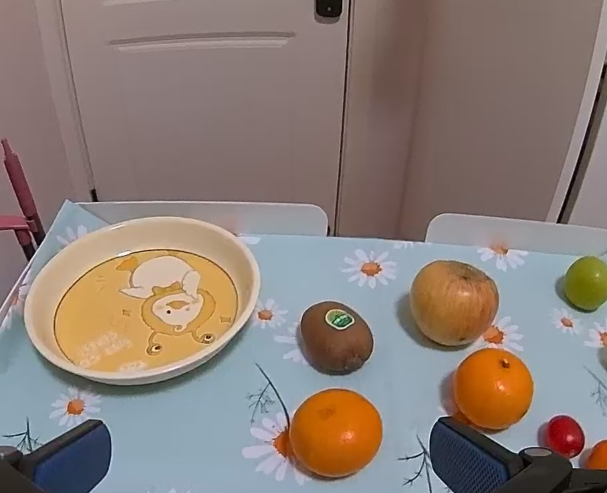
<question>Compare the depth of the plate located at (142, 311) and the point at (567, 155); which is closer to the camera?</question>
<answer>The plate located at (142, 311), I think.</answer>
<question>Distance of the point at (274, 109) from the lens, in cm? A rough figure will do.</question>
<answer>The depth is 136cm.</answer>
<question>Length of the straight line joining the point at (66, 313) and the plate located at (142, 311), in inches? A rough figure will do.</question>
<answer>Somewhere around 3in.</answer>
